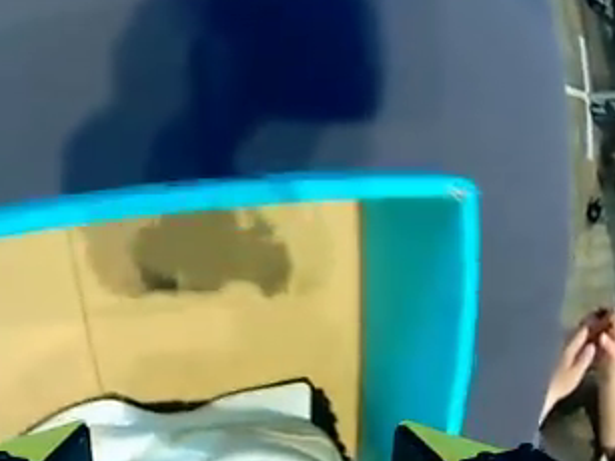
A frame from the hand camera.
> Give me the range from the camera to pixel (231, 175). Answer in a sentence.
It's about 292mm away.
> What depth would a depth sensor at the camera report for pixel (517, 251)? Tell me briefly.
Roughly 361mm from the viewpoint.
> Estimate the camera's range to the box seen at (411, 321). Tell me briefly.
243mm or so.
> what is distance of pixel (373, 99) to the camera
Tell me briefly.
Somewhere near 309mm.
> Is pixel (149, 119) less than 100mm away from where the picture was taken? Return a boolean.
false
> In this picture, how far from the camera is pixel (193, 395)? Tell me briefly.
Depth: 302mm.
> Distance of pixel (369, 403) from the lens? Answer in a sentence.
I'd estimate 314mm.
